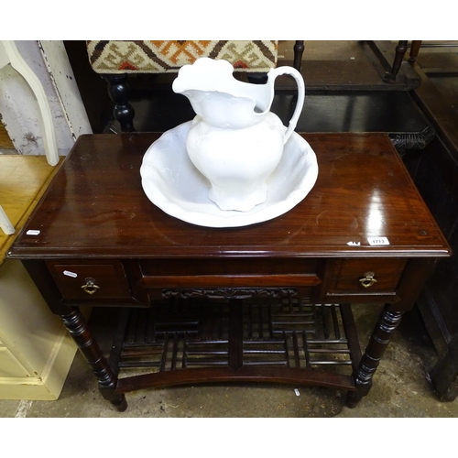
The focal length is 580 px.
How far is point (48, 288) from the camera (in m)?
1.253
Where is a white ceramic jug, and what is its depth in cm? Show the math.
Position in the image: (234, 129)
Edges: (222, 61), (249, 208)
Size in the image = sqrt((249 - 222)^2 + (208 - 61)^2) = 149 px
Physical size ≈ 29.3 cm
Distance from the camera = focal length * physical size / size in the image = 580 * 29.3 / 149 = 114.1 cm
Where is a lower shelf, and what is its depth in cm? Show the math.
Position in the image: (234, 343)
Edges: (112, 347), (357, 342)
Size in the image = sqrt((357 - 112)^2 + (347 - 342)^2) = 245 px
Physical size ≈ 73.5 cm
Distance from the camera = focal length * physical size / size in the image = 580 * 73.5 / 245 = 174.0 cm
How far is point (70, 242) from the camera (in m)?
1.181
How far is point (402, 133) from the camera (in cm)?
162.5
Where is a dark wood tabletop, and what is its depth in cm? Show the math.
Position in the image: (310, 228)
Edges: (35, 213), (427, 210)
Size in the image = sqrt((427 - 35)^2 + (213 - 210)^2) = 392 px
Physical size ≈ 83.2 cm
Distance from the camera = focal length * physical size / size in the image = 580 * 83.2 / 392 = 123.1 cm
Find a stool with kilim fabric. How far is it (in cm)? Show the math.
Position in the image: (170, 62)
Edges: (95, 71), (277, 49)
Size in the image = sqrt((277 - 95)^2 + (71 - 49)^2) = 183 px
Physical size ≈ 44.8 cm
Distance from the camera = focal length * physical size / size in the image = 580 * 44.8 / 183 = 142.0 cm
